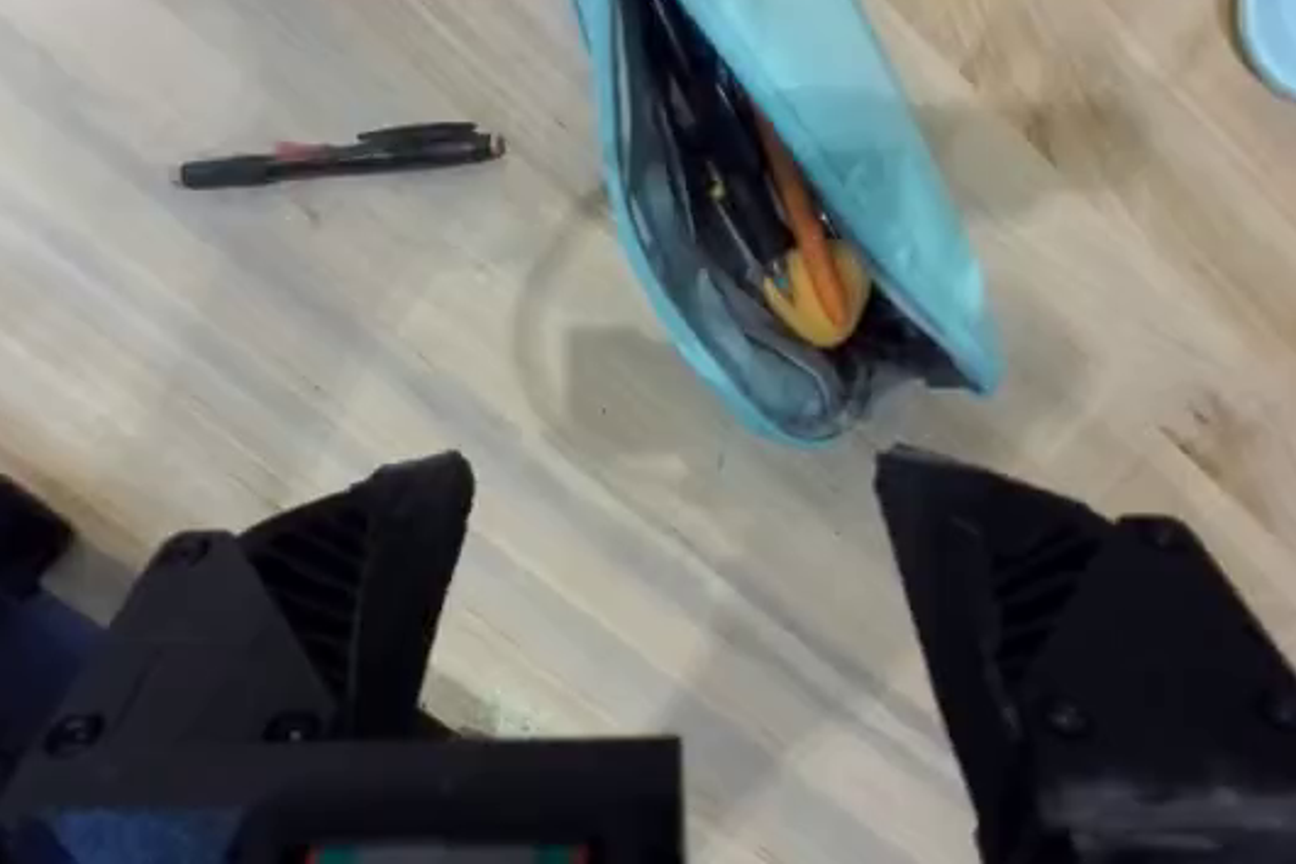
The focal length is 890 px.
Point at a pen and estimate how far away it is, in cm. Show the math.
Pixel: (340, 154)
Edges: (178, 171), (501, 138)
Span in the image = √((501 − 178)² + (171 − 138)²) = 325 px
Actual span ≈ 13.3 cm
Distance = focal length × actual span ÷ span in the image = 890 × 13.3 ÷ 325 = 36.4 cm
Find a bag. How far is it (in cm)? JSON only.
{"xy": [855, 133], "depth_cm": 28.2}
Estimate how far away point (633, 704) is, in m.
0.442
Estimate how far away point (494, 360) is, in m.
0.389
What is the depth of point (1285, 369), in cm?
37.4
